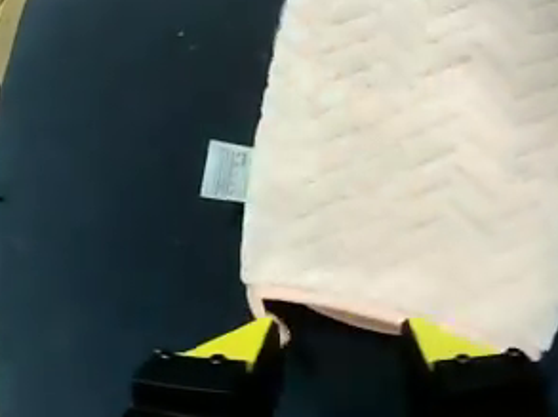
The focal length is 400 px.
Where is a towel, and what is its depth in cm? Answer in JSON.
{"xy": [429, 132], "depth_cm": 18.1}
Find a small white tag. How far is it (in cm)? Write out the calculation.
Pixel: (227, 168)
Edge pixels: (222, 198), (229, 143)
Apparent span = sqrt((229 - 222)^2 + (198 - 143)^2) = 55 px
Actual span: about 3.0 cm
Depth = focal length * actual span / apparent span = 400 * 3.0 / 55 = 21.8 cm
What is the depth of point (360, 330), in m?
0.220
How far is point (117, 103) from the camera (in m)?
0.247
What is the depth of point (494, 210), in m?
0.175
